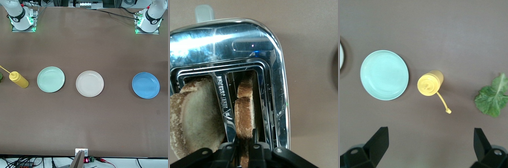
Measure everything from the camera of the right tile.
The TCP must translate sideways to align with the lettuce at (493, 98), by 21 centimetres to the right.
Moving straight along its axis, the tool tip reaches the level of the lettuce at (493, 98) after 37 centimetres.
